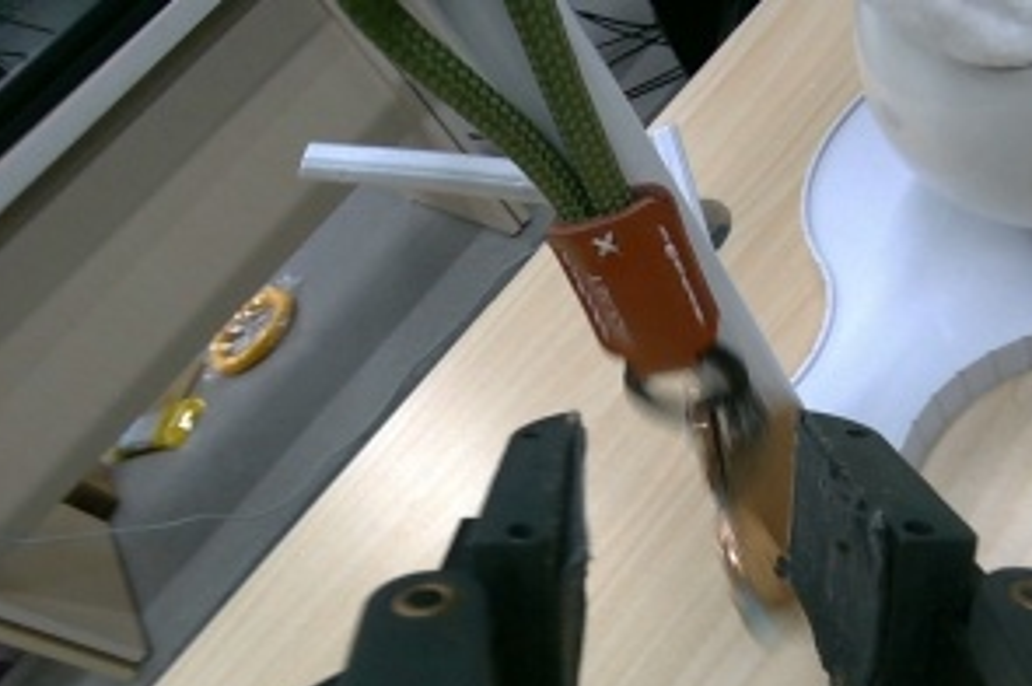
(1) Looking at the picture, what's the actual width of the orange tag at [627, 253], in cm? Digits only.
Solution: 2
